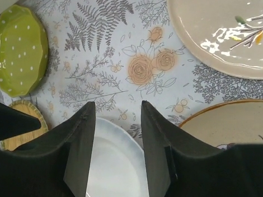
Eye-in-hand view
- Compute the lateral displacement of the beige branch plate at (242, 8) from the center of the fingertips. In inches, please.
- 5.4 inches right, roughly.
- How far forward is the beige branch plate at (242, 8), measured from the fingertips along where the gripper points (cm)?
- 13.3 centimeters along the approach axis.
